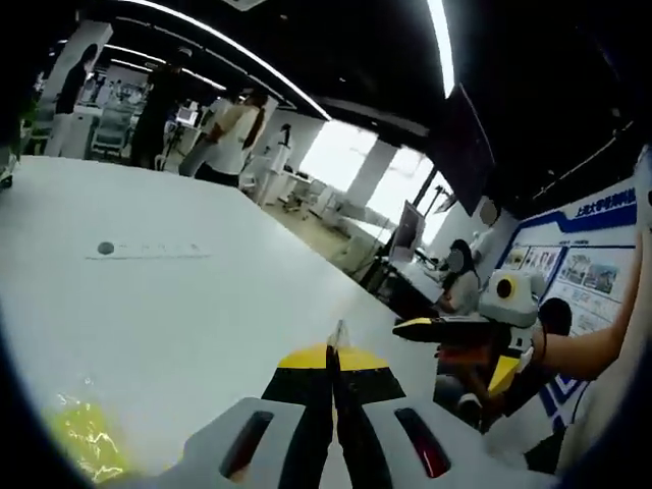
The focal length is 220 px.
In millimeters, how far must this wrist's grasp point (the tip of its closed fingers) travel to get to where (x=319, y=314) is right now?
364

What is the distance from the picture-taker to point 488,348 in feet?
0.65

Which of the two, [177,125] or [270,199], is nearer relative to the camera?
[177,125]

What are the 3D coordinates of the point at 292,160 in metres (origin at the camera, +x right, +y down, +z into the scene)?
(-1.055, -2.385, 5.746)

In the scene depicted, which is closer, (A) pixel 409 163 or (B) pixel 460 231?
(B) pixel 460 231

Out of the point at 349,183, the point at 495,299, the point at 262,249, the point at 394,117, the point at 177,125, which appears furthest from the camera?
the point at 349,183

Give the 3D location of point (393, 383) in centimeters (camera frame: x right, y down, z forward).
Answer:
(2.3, 5.0, 6.4)

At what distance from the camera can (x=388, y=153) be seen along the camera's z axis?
15.848 feet

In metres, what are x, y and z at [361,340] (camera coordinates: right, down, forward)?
(0.070, 0.218, 0.452)

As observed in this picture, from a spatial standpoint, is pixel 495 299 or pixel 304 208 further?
pixel 304 208

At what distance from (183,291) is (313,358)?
1.059ft

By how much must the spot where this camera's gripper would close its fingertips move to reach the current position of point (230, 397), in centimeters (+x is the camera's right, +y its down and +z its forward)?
(-11.8, 13.6, 6.8)

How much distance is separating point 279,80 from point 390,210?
432.6cm

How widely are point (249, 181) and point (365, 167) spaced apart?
3.08 meters

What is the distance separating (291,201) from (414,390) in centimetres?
466.9

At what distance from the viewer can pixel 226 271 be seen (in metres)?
0.42

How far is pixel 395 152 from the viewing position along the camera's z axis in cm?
473.9

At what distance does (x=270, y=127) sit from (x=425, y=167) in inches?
191.86

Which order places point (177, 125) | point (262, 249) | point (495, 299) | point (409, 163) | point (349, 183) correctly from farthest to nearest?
1. point (349, 183)
2. point (409, 163)
3. point (177, 125)
4. point (262, 249)
5. point (495, 299)

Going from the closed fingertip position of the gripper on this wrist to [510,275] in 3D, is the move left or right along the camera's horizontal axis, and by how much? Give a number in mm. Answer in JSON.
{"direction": "right", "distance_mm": 215}

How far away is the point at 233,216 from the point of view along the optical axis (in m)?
0.71

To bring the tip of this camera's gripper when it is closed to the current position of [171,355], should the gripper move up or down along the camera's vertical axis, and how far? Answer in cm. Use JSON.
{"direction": "down", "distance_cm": 9.0}

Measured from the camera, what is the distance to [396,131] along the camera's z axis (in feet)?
14.86

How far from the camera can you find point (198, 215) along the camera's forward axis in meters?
0.57

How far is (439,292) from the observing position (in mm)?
848

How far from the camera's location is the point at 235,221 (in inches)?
26.96

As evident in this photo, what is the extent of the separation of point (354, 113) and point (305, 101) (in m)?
1.63
